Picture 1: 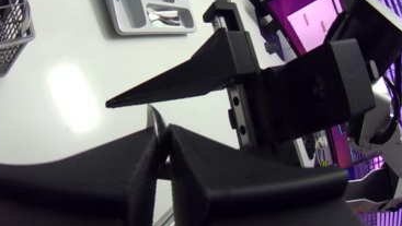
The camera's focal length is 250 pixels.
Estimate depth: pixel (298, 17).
around 120.1 cm

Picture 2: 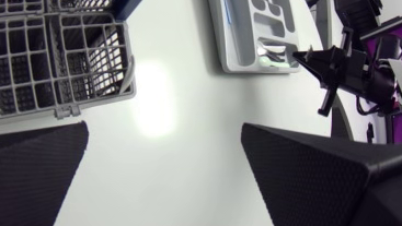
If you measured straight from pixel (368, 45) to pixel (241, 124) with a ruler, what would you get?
around 91.3 cm

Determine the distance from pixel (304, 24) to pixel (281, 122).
around 37.8 cm

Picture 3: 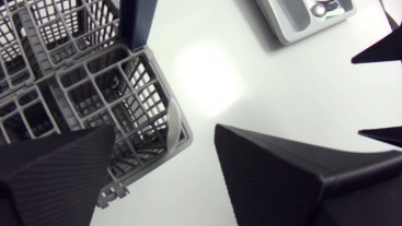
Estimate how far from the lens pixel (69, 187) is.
around 6.6 cm

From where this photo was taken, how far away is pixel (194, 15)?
around 29.9 cm

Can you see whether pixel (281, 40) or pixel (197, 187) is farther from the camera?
pixel (281, 40)

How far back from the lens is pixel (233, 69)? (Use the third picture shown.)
around 30.8 cm

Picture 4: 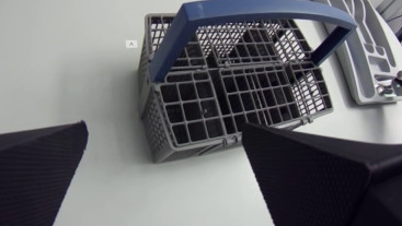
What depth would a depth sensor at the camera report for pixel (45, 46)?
around 31.4 cm

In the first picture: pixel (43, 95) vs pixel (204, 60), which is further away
pixel (43, 95)

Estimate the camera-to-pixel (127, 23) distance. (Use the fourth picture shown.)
around 37.4 cm

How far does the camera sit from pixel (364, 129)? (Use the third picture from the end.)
around 115.4 cm

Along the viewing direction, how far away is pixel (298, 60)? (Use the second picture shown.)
around 41.7 cm

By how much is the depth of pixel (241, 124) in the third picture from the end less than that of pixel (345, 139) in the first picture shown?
119.8 cm

